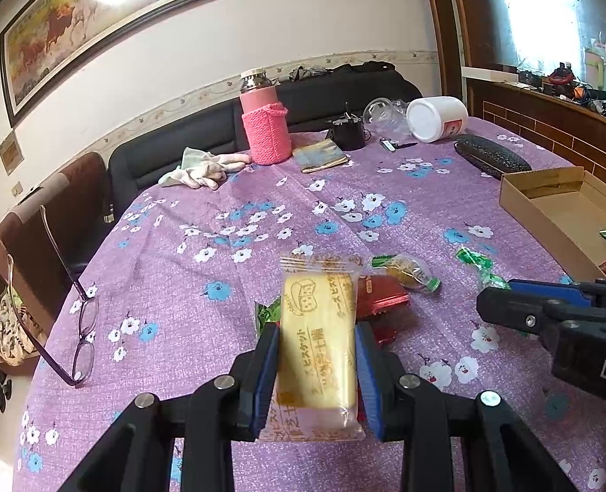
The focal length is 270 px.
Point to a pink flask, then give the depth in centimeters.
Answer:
[264,123], 44.8 centimeters

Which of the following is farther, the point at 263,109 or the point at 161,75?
the point at 161,75

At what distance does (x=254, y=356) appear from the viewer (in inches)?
3.65

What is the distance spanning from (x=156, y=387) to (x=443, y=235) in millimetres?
273

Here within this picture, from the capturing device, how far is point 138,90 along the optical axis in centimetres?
122.9

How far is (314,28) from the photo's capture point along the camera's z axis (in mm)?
1225

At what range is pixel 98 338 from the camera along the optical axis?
0.731ft

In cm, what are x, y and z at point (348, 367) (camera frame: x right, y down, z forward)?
(1.9, 5.1, 10.5)

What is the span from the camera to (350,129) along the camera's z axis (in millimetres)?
463

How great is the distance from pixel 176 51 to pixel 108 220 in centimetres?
104.8

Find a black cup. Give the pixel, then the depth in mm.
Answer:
[348,132], 466 mm

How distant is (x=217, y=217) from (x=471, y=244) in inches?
12.64

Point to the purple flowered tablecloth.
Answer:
[231, 236]

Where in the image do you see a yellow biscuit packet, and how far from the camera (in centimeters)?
(319, 342), 11.4 centimeters

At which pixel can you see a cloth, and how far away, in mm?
(204, 169), 450 mm

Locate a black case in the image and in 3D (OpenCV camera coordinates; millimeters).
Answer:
(491, 156), at (263, -130, 299)

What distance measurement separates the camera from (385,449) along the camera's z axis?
11.3 cm

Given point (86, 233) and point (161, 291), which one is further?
point (86, 233)

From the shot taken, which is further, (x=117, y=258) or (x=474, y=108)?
(x=474, y=108)

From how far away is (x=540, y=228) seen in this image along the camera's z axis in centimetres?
18.9

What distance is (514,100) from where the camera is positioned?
2.524ft

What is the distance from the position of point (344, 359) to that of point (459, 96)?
5.759 ft

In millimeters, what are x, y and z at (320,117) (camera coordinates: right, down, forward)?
(85, -679, 1316)
